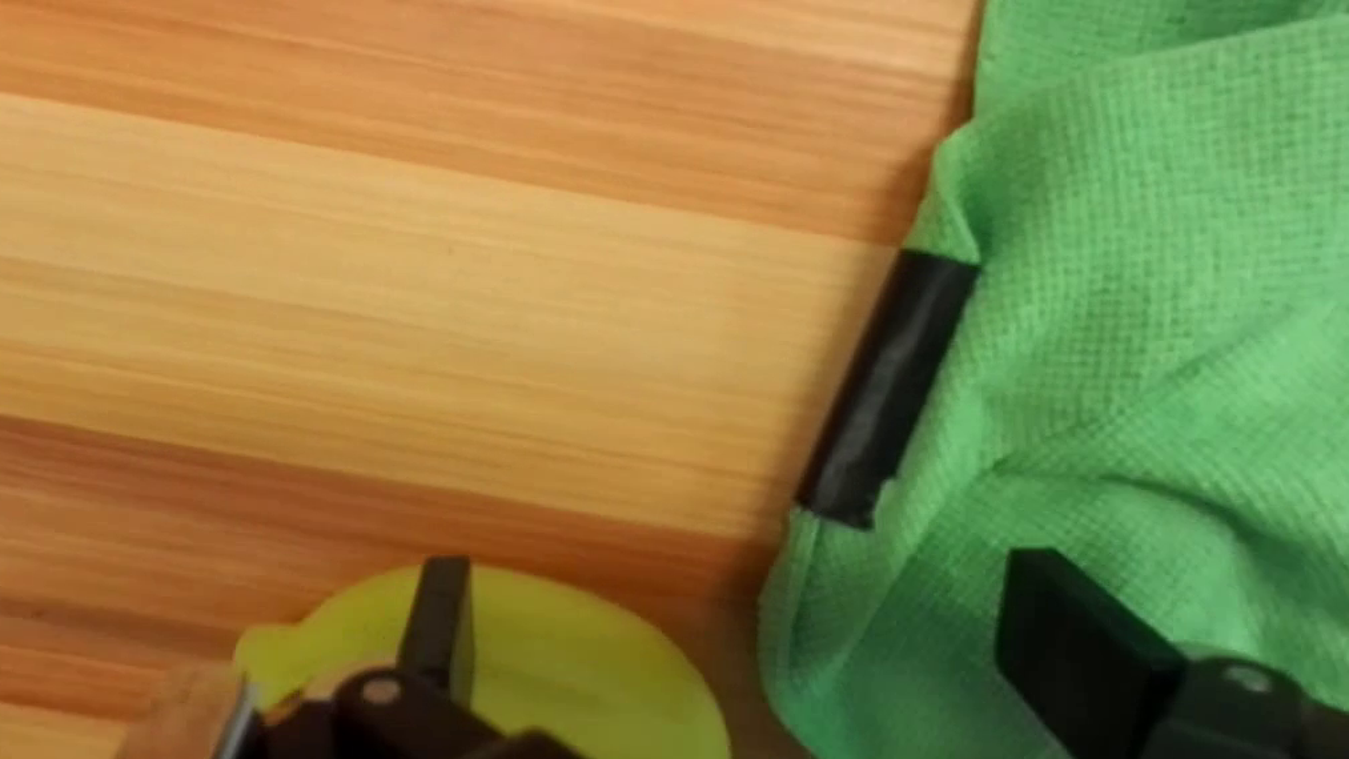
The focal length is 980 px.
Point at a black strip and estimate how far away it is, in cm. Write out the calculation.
Position in the image: (890, 388)
Edge pixels: (828, 520), (942, 257)
Apparent size = √((942 - 828)² + (520 - 257)²) = 287 px
Actual size ≈ 5.2 cm
Depth = focal length × actual size / apparent size = 980 × 5.2 / 287 = 17.8 cm
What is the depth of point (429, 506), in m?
0.199
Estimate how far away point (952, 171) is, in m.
0.177
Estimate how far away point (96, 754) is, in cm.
21.0
